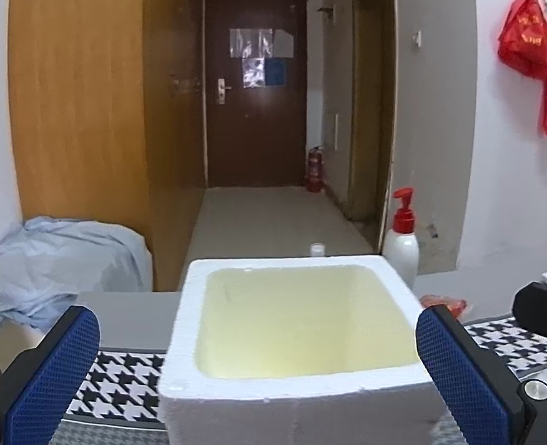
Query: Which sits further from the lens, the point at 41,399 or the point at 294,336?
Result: The point at 294,336
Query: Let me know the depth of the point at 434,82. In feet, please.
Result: 5.3 feet
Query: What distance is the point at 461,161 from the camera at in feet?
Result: 4.8 feet
